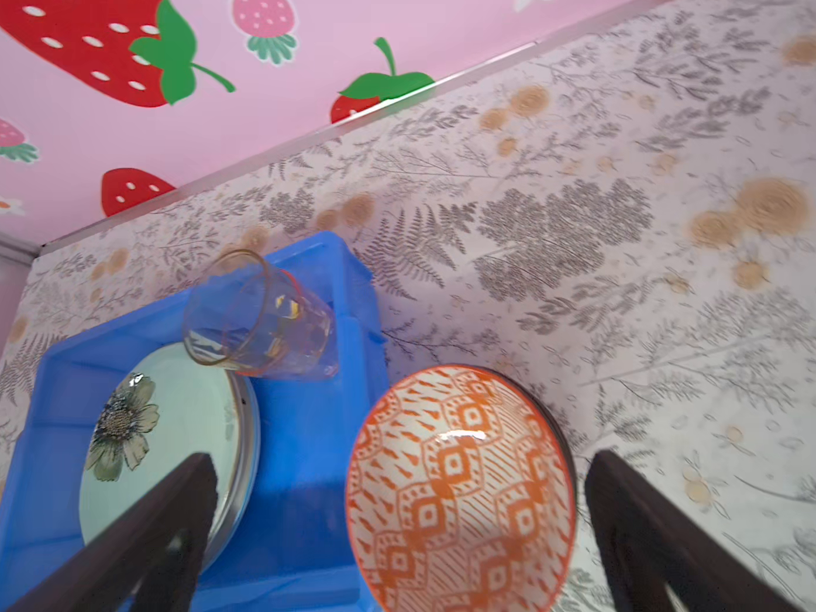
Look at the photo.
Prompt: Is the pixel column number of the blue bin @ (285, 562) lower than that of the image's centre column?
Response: yes

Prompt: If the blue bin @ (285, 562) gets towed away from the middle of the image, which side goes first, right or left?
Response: left

